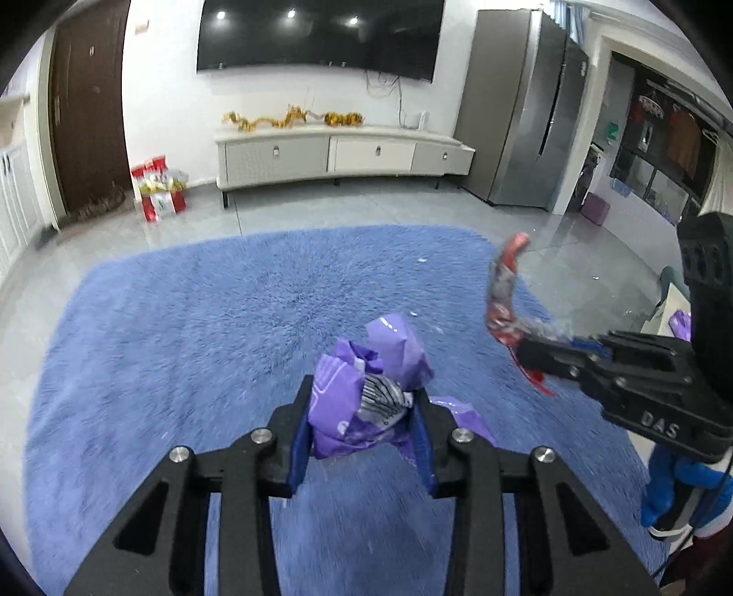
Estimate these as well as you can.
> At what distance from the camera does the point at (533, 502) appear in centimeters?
From the viewpoint of this photo, the point at (533, 502) is 5 centimetres away.
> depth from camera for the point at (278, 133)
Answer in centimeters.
The estimated depth of the point at (278, 133) from the camera is 124 centimetres.
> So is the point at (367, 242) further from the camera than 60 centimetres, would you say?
No
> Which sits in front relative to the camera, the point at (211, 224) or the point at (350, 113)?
The nearer to the camera, of the point at (211, 224) and the point at (350, 113), is the point at (211, 224).
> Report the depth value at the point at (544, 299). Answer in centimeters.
The depth of the point at (544, 299) is 114 centimetres.
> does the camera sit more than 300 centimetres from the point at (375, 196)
No
